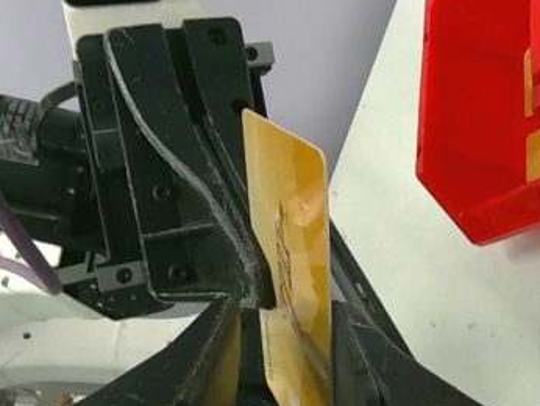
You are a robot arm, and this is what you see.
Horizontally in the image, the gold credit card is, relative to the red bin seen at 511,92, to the left.
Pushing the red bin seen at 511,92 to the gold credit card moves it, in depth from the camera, closer
